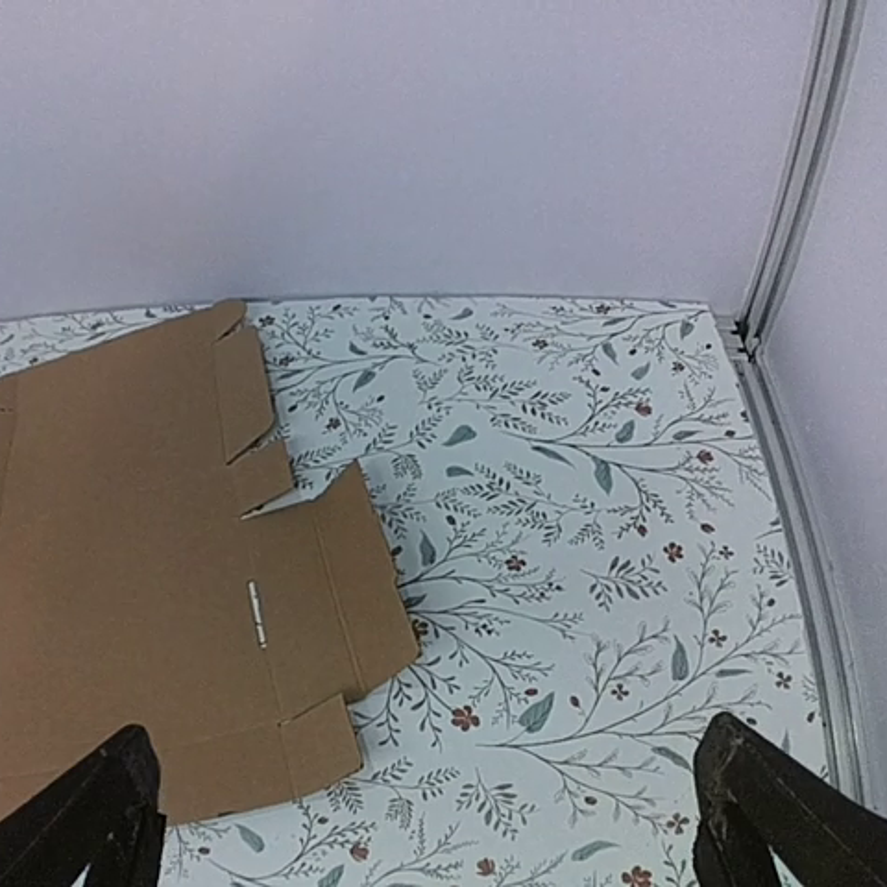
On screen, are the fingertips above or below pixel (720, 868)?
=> In the photo, the fingertips are above pixel (720, 868).
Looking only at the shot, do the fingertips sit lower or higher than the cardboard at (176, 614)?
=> The fingertips are lower in the shot.
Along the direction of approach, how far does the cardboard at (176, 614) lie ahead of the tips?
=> 301 millimeters or so.
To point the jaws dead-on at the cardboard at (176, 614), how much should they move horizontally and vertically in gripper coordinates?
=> It's 191 millimeters left and 231 millimeters down in the gripper's frame.
